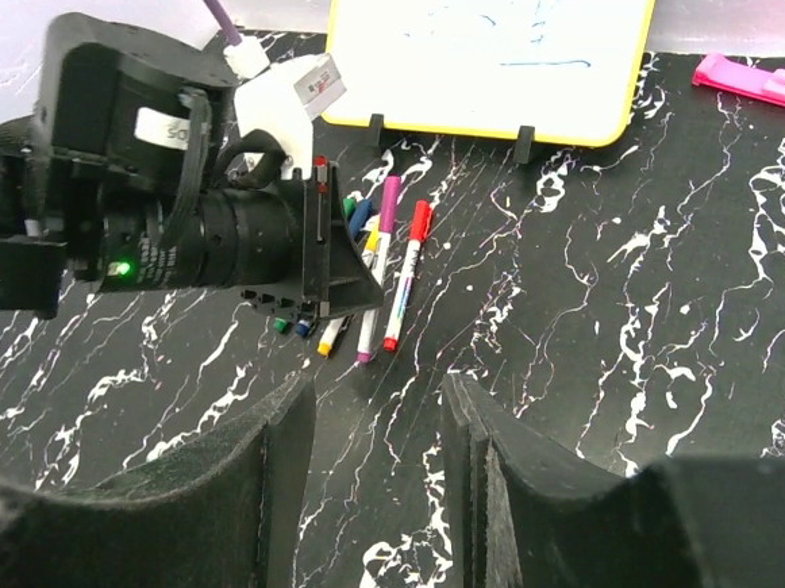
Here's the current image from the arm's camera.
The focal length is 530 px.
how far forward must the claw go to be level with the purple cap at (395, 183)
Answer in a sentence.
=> The approach depth from the fingertips to the purple cap at (395, 183) is about 33.1 centimeters.
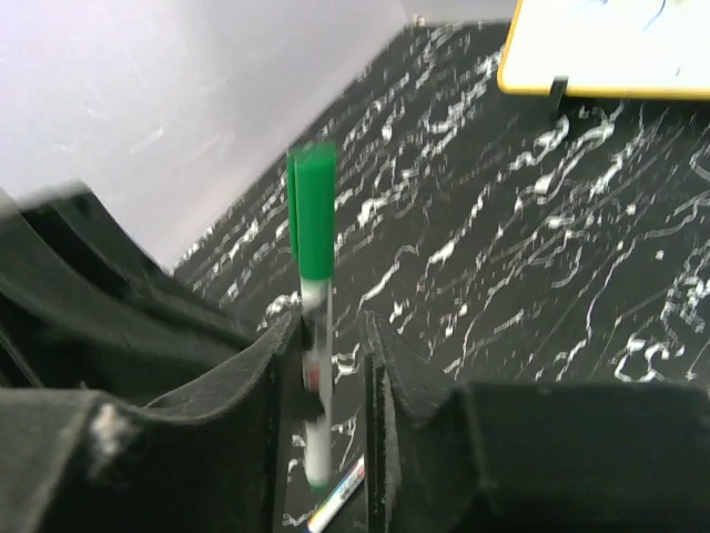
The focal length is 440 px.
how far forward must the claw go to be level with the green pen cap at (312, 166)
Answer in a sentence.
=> The approach depth from the fingertips to the green pen cap at (312, 166) is about 1.6 centimeters.
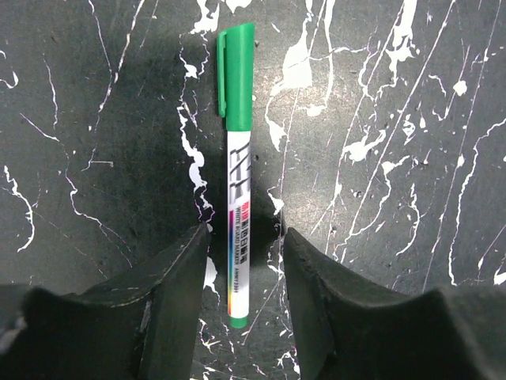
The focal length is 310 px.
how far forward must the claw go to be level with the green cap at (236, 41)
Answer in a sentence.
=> The approach depth from the fingertips to the green cap at (236, 41) is about 3.5 centimeters.
